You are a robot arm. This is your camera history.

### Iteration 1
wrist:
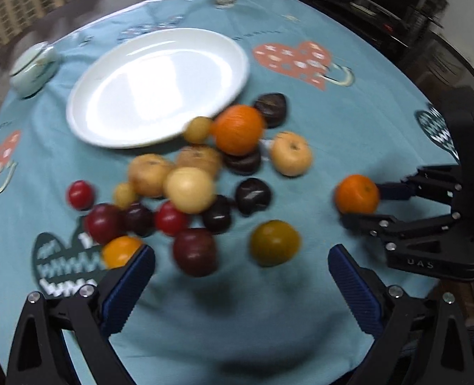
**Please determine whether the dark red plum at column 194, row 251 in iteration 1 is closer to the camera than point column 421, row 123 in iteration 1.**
Yes.


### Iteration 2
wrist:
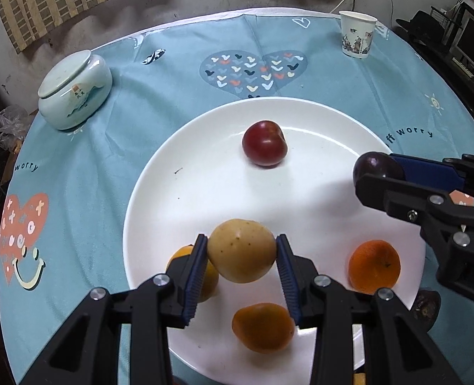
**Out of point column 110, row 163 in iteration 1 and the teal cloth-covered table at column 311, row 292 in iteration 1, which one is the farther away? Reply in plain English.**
It would be point column 110, row 163 in iteration 1.

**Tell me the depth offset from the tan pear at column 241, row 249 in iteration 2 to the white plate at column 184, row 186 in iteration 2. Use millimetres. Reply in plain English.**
The white plate at column 184, row 186 in iteration 2 is 94 mm farther back.

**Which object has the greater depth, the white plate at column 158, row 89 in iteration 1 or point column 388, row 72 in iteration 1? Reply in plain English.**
I'd go with point column 388, row 72 in iteration 1.

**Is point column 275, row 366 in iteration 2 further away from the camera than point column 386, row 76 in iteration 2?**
No.

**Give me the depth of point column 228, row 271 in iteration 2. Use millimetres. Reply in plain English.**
The depth is 106 mm.

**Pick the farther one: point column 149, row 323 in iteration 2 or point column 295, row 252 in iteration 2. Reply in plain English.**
Point column 295, row 252 in iteration 2 is the farther one.

